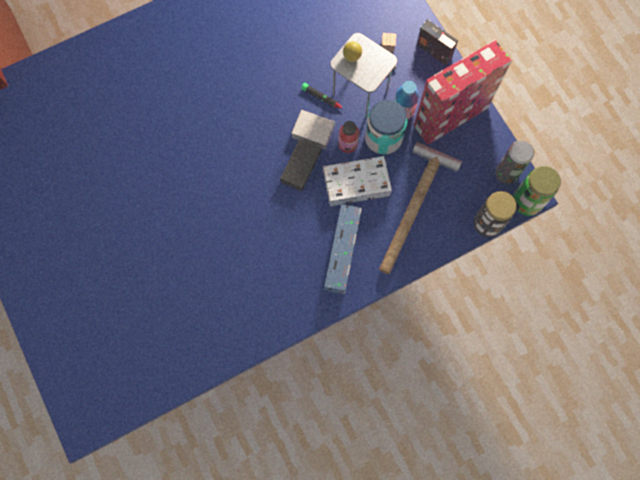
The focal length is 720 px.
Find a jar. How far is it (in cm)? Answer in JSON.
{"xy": [385, 127], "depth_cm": 154.7}
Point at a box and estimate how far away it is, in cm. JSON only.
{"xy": [461, 91], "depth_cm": 145.9}
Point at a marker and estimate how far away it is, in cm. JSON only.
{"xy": [321, 96], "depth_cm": 167.5}
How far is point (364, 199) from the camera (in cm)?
161.7
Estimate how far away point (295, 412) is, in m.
2.15
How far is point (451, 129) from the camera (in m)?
1.66
